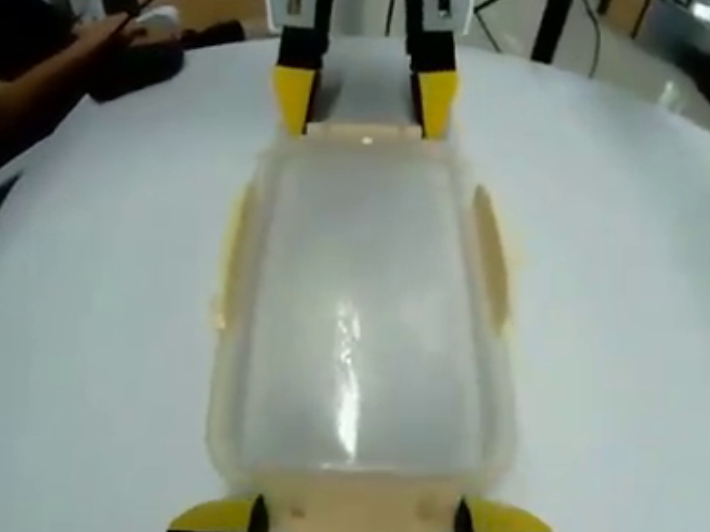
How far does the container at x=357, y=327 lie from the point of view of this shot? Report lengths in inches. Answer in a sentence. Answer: In camera coordinates, the container at x=357, y=327 has a depth of 5.7 in.
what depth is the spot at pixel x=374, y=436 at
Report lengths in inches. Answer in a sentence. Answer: The spot at pixel x=374, y=436 sits 4.9 in from the camera.
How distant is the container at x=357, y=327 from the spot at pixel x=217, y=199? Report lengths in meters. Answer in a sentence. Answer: The actual distance between the spot at pixel x=217, y=199 and the container at x=357, y=327 is close to 0.105 m.
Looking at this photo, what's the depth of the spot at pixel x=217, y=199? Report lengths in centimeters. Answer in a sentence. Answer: The spot at pixel x=217, y=199 has a depth from the camera of 19.2 cm.
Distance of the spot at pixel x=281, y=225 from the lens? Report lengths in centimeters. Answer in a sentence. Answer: Measured from the camera, the spot at pixel x=281, y=225 is 17.7 cm away.
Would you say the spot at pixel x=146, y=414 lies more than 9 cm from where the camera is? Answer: yes
